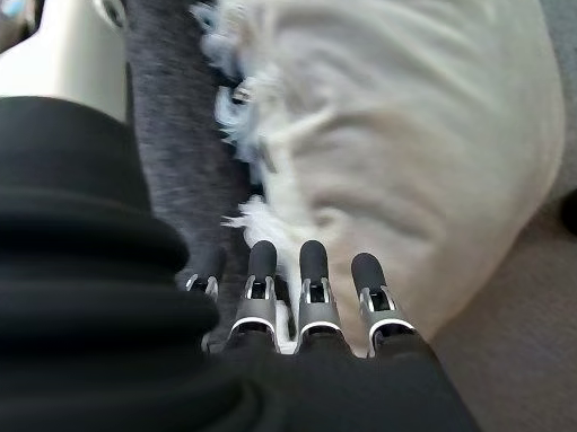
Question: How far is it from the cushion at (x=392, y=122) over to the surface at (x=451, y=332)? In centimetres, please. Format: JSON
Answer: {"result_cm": 48.9}

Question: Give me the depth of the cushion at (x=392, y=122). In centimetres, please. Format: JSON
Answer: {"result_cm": 19.4}

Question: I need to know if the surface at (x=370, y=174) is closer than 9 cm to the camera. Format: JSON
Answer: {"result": false}

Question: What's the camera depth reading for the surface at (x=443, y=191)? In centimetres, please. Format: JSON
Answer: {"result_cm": 20.3}

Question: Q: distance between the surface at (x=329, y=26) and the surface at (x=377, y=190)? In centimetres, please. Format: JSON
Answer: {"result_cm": 9.6}

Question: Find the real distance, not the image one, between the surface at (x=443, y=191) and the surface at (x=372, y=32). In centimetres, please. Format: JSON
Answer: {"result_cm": 9.7}

